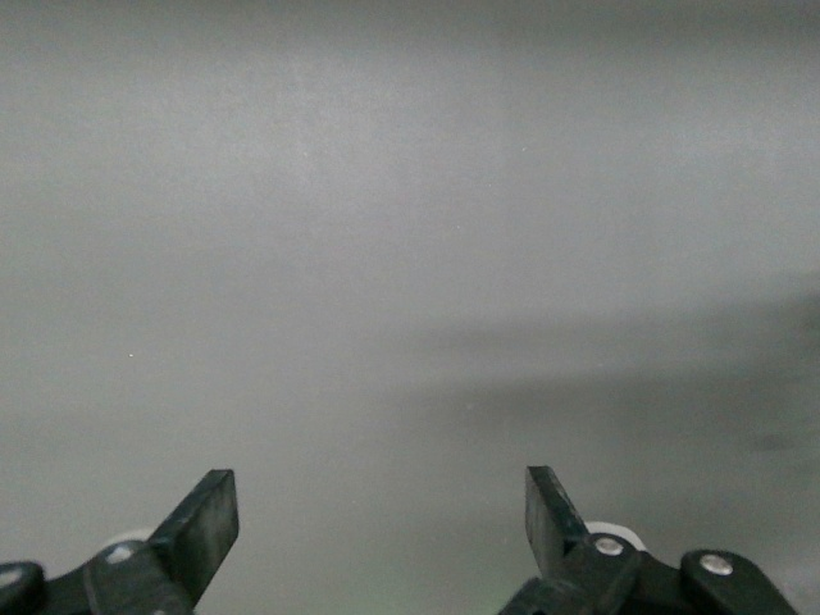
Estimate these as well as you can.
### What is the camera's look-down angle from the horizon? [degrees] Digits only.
79

